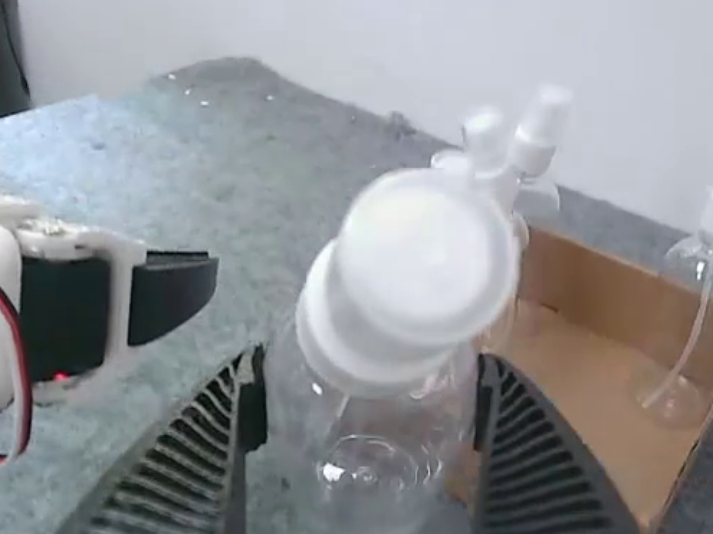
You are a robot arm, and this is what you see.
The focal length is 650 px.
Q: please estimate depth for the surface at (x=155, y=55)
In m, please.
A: 0.894 meters
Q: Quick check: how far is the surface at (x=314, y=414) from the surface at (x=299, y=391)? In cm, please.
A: 0.5 centimeters
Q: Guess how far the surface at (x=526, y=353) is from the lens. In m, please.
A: 0.373 meters
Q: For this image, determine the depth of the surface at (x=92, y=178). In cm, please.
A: 54.2 centimeters
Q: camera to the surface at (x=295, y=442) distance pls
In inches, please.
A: 4.9 inches
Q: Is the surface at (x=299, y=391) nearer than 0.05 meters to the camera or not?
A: no
